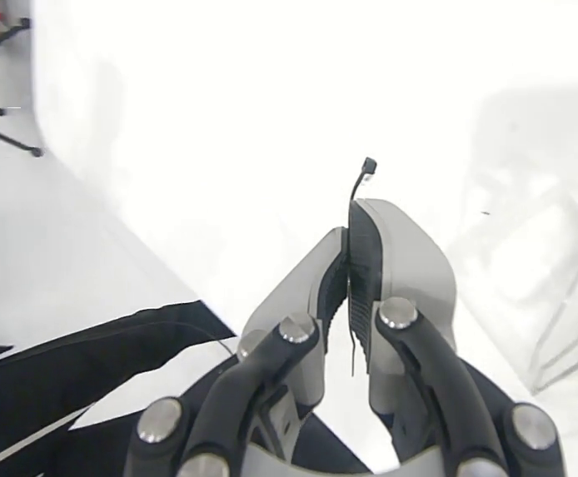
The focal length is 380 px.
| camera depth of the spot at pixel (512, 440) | 0.061 m |
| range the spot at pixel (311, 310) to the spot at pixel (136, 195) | 0.383 m |
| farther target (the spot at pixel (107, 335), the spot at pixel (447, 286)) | the spot at pixel (107, 335) |
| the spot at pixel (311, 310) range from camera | 0.093 m |
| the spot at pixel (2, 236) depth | 3.116 m |
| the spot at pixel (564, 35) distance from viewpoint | 0.147 m |
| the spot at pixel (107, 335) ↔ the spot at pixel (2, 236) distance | 2.737 m |
